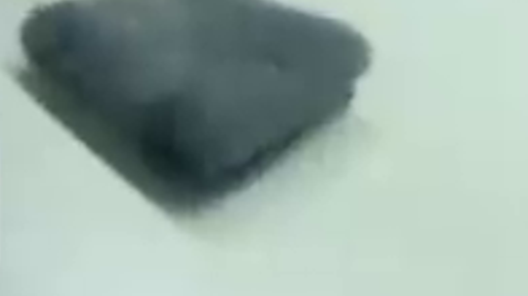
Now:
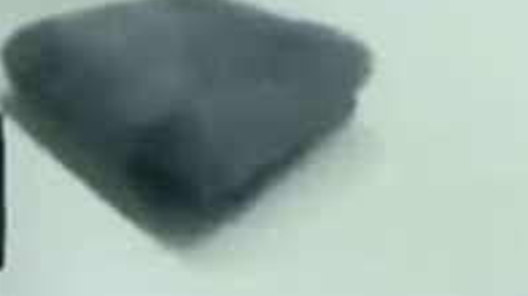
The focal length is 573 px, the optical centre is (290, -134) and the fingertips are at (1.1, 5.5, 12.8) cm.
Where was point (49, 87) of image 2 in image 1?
[63, 65]
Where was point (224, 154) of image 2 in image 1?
[226, 134]
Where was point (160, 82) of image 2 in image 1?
[168, 63]
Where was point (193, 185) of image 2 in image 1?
[197, 161]
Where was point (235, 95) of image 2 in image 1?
[239, 79]
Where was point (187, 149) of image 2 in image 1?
[191, 127]
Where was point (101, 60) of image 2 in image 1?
[112, 41]
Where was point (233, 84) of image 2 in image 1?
[237, 69]
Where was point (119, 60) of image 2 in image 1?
[130, 42]
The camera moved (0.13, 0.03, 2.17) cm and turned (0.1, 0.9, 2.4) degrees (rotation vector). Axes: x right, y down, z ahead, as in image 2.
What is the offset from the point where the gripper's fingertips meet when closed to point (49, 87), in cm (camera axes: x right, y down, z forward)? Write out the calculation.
Same point in image 1: (63, 65)
Lens distortion: too large to triangulate
Depth ~ 30.2 cm
Right of the camera ~ -14.4 cm
Down from the camera ~ 13.2 cm
Offset = (right, down, depth) - fingertips = (-14.4, 13.2, 30.2) - (1.1, 5.5, 12.8) = (-15.5, 7.7, 17.4) cm
Between the fingers? no
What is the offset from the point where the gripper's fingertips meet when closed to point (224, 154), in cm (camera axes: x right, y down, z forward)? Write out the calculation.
Same point in image 1: (226, 134)
Lens distortion: too large to triangulate
Depth ~ 26.2 cm
Right of the camera ~ -3.3 cm
Down from the camera ~ 14.6 cm
Offset = (right, down, depth) - fingertips = (-3.3, 14.6, 26.2) - (1.1, 5.5, 12.8) = (-4.4, 9.1, 13.4) cm
Between the fingers? no
